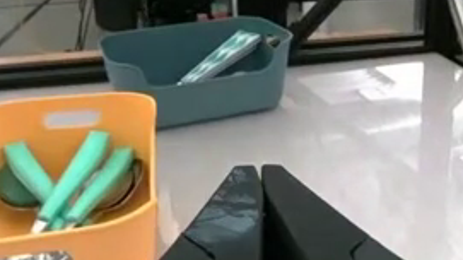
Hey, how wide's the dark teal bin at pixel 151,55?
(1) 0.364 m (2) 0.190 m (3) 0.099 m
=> 2
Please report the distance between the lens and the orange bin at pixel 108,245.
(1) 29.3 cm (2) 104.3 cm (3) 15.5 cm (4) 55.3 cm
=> 1
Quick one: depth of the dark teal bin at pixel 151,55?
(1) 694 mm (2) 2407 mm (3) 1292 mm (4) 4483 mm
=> 1
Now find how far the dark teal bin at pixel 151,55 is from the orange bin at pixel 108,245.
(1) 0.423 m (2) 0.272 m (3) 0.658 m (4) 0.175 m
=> 1
